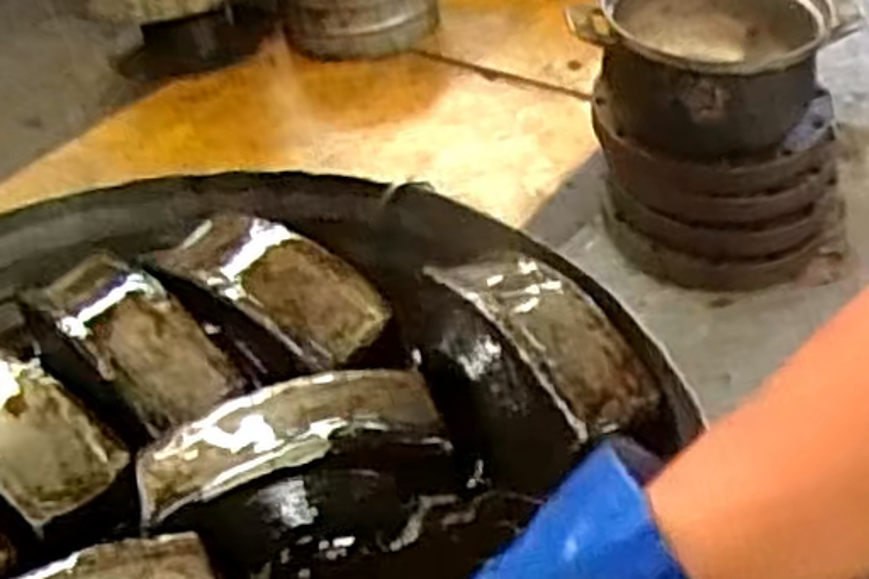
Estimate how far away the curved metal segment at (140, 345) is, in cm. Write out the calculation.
Edge pixels: (72, 268), (206, 415)
Actual span: about 11.5 cm
Apparent span = sqrt((206 - 72)^2 + (415 - 268)^2) = 199 px
Focal length: about 1110 px
Distance from the camera = focal length * actual span / apparent span = 1110 * 11.5 / 199 = 64.1 cm
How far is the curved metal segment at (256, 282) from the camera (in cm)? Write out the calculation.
Edge pixels: (192, 229), (373, 345)
Actual span: about 13.0 cm
Apparent span = sqrt((373 - 192)^2 + (345 - 229)^2) = 215 px
Distance from the camera = focal length * actual span / apparent span = 1110 * 13.0 / 215 = 67.1 cm
